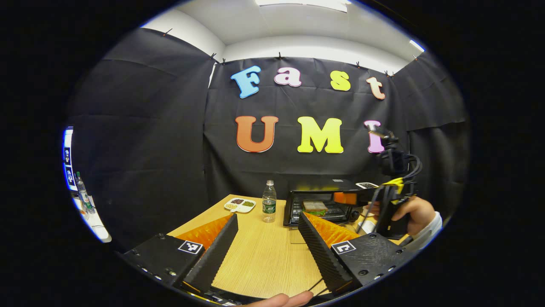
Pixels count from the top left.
> Let me know the depth of the point at (x=329, y=101). (Unit: centimeters)
89.3 cm
> Tell me how far into the scene the point at (x=293, y=125) sits, measured from the camera. (Unit: centimeters)
91.7 cm
> In this photo, does the point at (x=360, y=146) lie less than 41 cm from the point the shot was taken from?
No
> camera to the point at (x=182, y=213) distance pls
(Unit: centimeters)
69.9 cm
> By how much does the camera's distance to the point at (x=278, y=140) exceed its distance to the point at (x=243, y=204) in centimeters?
25.5 cm
> Depth estimate for the point at (x=293, y=136), please. (Unit: centimeters)
91.4 cm
